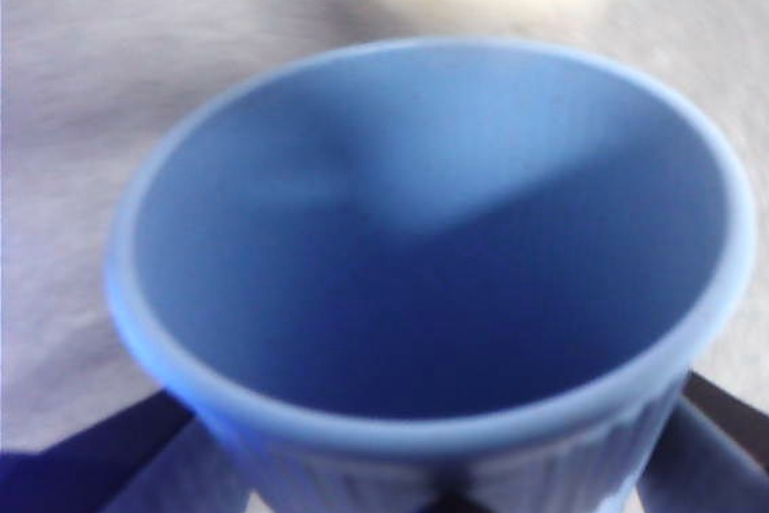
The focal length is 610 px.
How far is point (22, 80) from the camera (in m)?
0.14
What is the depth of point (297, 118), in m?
0.10
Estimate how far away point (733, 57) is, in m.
0.35
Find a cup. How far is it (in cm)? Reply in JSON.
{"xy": [431, 272], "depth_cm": 12.8}
